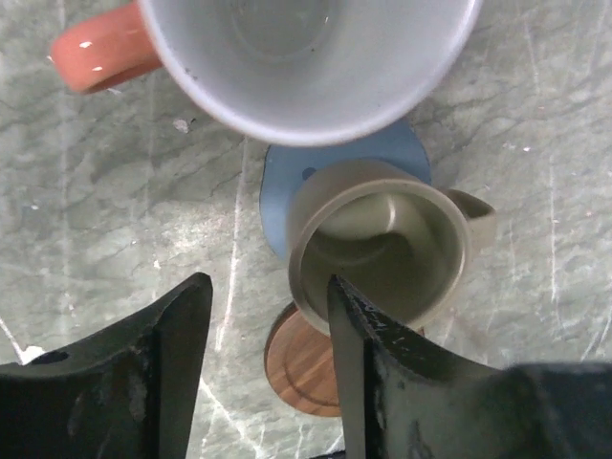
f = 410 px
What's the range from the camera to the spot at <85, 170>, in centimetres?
Its depth is about 17.3 cm.

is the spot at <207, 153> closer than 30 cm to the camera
Yes.

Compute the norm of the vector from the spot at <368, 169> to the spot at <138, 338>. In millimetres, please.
approx 100 mm

